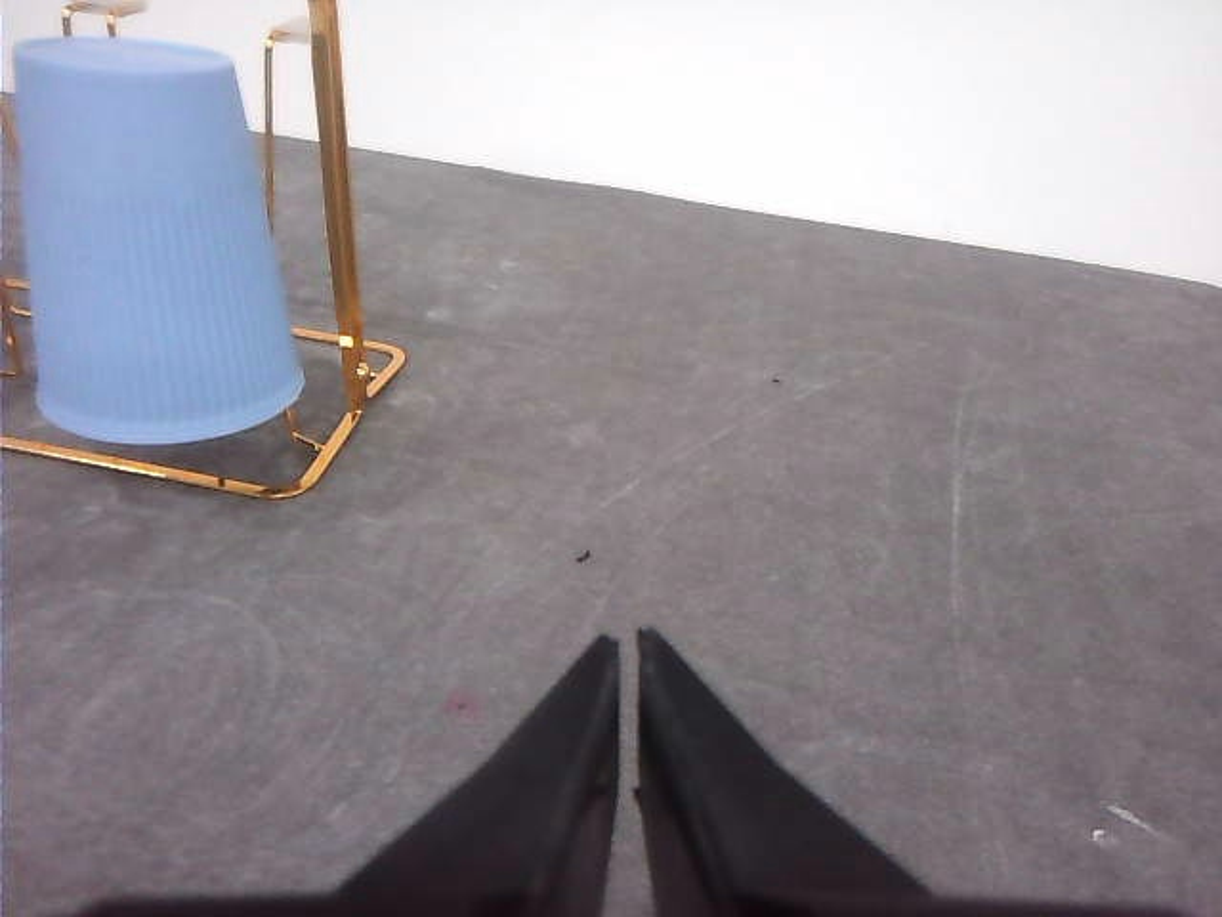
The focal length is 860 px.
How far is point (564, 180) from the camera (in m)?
0.692
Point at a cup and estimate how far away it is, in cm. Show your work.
Position in the image: (155, 247)
Opposite edges: (139, 40), (174, 444)
Size in the image = sqrt((174 - 139)^2 + (444 - 40)^2) = 406 px
True size: about 11.7 cm
Depth = focal length * true size / size in the image = 860 * 11.7 / 406 = 24.8 cm
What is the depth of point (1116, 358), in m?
0.524
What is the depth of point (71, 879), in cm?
19.8
